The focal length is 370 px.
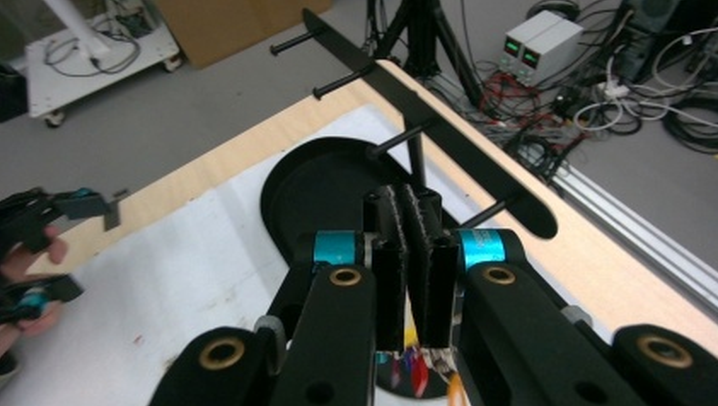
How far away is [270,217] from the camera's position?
414 mm

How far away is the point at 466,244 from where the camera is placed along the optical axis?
8.4cm

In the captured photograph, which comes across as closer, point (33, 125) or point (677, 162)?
point (677, 162)

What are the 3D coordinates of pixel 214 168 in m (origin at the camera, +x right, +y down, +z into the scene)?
(-0.198, -0.048, 0.508)

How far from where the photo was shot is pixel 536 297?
63 mm

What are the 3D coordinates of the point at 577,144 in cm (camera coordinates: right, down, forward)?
(68.3, -18.4, 115.1)

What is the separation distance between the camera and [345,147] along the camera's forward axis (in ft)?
1.458

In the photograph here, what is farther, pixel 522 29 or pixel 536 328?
pixel 522 29

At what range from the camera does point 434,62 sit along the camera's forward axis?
1.381 m

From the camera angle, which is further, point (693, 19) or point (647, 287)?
point (693, 19)

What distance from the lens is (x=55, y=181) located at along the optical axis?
1488mm

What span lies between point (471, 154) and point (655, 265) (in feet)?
3.447

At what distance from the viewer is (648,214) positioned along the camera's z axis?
100.4 cm

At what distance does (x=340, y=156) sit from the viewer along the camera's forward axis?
451 millimetres

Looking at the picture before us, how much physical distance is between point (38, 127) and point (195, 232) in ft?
6.097

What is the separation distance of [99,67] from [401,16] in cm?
147.6

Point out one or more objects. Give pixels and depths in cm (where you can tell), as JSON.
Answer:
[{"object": "tray", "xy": [314, 181], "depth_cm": 43.7}, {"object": "tags", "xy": [416, 371]}]

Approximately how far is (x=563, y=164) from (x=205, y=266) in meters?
1.085
